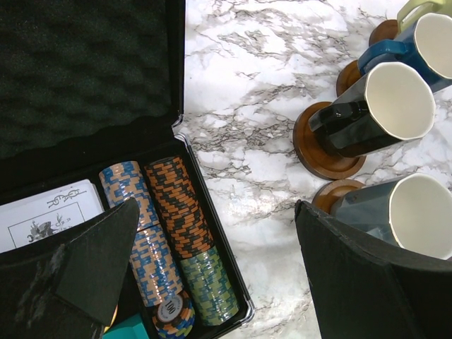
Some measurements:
- depth reading for the black case @ x=33, y=169: 249 mm.
- required lateral move for the black case @ x=33, y=169: Left.
